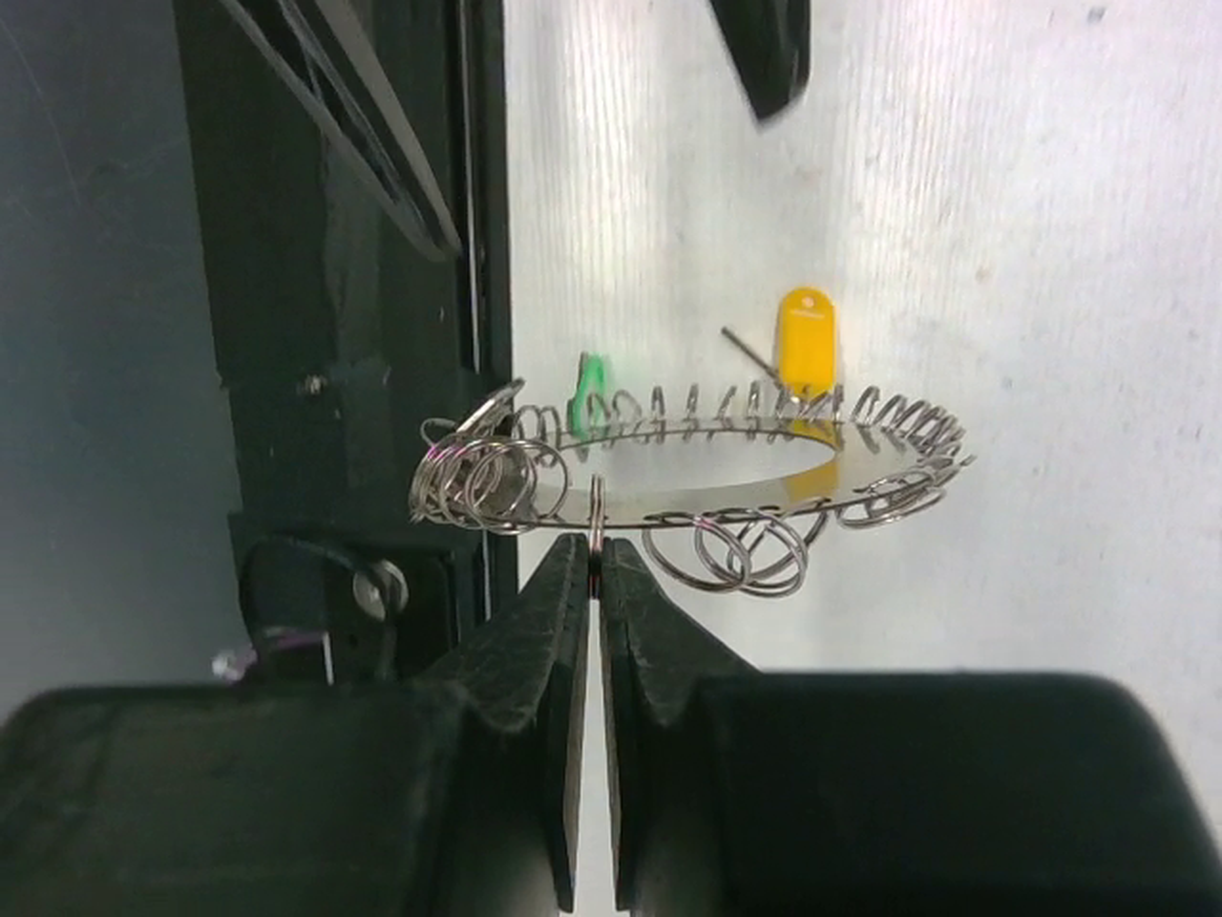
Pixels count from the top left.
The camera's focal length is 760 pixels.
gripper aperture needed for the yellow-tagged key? Roughly 2.3 cm.
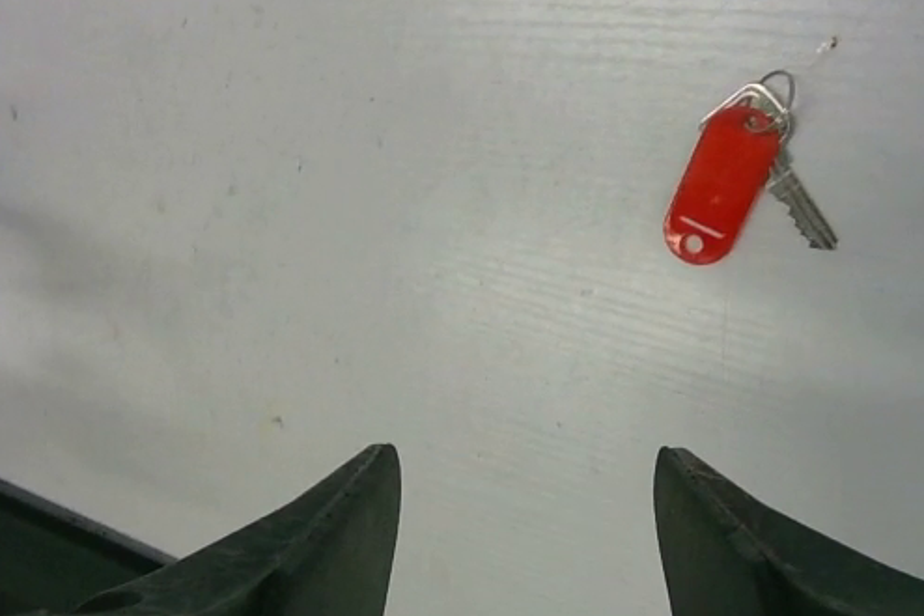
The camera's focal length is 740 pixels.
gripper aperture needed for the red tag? Roughly 2.2 cm.
